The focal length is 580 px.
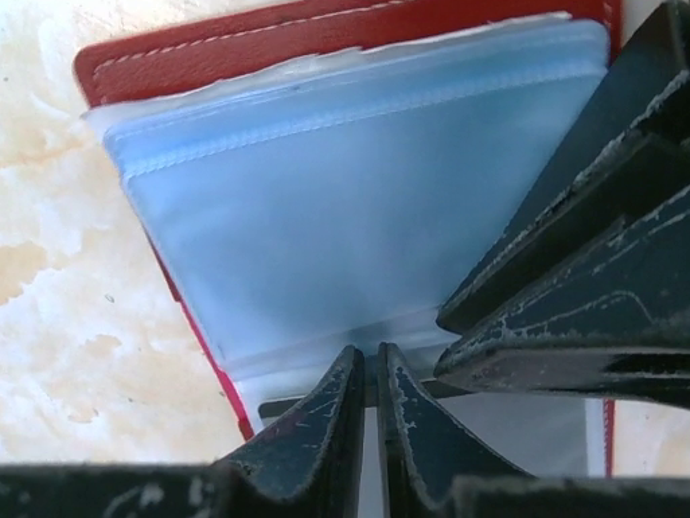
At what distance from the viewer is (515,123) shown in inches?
4.58

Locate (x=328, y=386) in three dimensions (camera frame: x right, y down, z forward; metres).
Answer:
(-0.003, 0.024, 0.109)

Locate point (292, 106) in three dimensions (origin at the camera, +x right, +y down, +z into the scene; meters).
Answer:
(-0.010, -0.030, 0.118)

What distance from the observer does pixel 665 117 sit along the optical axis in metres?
0.087

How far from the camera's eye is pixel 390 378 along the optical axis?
114 mm

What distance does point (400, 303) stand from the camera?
0.139 metres

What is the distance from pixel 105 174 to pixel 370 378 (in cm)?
7.4

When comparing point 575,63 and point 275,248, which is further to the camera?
point 275,248

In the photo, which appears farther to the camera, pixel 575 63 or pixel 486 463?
pixel 575 63

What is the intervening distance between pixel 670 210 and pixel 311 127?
70mm

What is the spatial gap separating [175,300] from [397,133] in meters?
0.071

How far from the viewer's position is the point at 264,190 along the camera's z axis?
127mm

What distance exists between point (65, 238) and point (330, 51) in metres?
0.077

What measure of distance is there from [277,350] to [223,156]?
51 mm

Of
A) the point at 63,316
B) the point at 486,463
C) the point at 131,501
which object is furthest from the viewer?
the point at 63,316

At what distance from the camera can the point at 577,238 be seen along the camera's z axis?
0.106 metres

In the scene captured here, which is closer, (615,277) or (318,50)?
(615,277)

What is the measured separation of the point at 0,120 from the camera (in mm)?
128

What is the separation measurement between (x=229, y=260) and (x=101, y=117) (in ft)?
0.130

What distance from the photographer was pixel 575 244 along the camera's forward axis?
10.7 cm

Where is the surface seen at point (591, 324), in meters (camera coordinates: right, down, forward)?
(0.036, 0.010, 0.083)

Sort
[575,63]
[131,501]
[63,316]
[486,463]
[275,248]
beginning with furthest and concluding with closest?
[63,316], [275,248], [575,63], [486,463], [131,501]

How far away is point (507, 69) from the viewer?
0.366 feet
